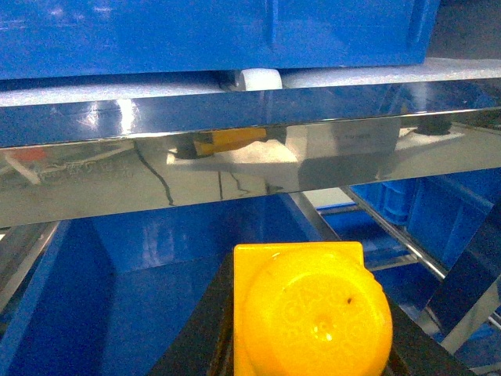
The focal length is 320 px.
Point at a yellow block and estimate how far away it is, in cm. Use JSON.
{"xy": [313, 309], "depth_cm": 6.1}
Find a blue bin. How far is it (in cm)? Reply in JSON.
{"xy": [118, 298], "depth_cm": 56.1}
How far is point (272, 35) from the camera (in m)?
0.189
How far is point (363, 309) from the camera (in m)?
0.060
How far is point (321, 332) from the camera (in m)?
0.062
